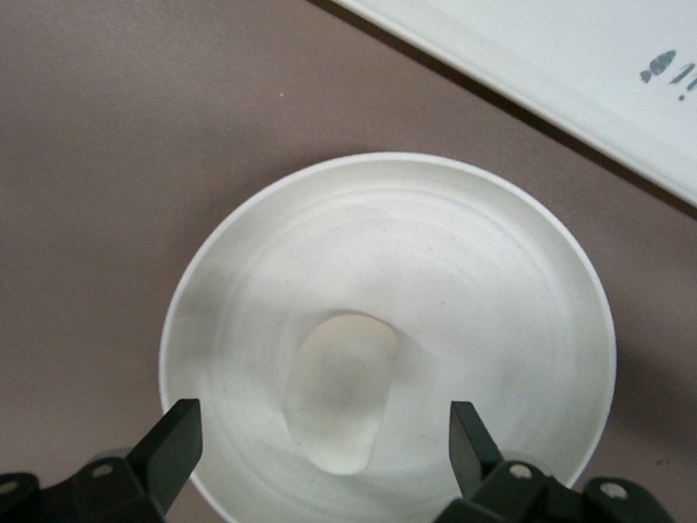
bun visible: Yes
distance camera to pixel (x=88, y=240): 19.1 cm
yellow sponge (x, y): Not in this picture
